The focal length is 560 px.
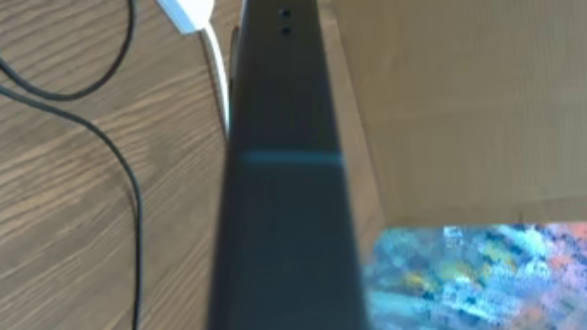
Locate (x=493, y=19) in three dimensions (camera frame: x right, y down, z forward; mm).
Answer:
(297, -217, 902)

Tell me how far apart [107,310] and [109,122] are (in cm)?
16.8

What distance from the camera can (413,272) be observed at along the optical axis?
1146 mm

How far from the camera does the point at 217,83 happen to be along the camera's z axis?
65.3 centimetres

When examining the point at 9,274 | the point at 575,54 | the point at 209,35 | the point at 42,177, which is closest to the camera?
the point at 9,274

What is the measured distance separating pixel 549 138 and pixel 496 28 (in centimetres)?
19.5

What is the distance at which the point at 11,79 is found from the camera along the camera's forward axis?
1.355 feet

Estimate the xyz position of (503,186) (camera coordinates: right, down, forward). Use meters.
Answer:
(0.354, 0.039, 0.993)

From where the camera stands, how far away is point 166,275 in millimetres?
539

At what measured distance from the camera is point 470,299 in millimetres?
1124

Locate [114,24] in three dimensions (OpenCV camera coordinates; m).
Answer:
(-0.167, -0.129, 0.517)

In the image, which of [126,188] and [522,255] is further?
[522,255]

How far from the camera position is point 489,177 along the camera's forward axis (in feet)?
3.27

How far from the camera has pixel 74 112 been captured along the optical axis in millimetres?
463

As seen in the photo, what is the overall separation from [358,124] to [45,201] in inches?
26.78

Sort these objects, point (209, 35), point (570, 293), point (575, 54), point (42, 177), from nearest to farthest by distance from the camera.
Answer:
point (42, 177) → point (209, 35) → point (575, 54) → point (570, 293)

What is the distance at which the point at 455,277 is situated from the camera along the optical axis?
1.12 metres

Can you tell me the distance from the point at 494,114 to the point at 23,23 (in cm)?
74.7

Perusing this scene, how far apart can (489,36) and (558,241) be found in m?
0.38

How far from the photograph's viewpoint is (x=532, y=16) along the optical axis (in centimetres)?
88.0

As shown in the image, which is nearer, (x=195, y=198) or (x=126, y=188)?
(x=126, y=188)

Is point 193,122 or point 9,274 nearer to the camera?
point 9,274

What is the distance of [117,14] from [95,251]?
223mm
